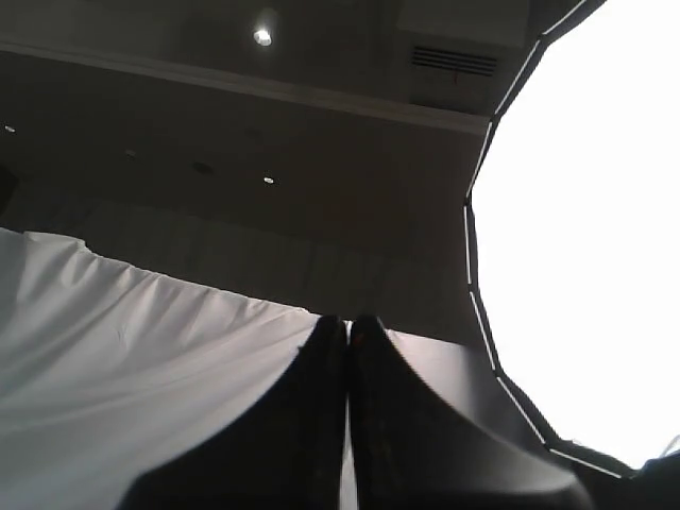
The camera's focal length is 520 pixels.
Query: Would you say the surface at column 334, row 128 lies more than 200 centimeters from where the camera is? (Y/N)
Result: Y
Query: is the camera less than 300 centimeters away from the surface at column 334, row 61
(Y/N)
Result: N
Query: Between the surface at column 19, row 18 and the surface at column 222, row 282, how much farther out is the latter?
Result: 101 centimeters
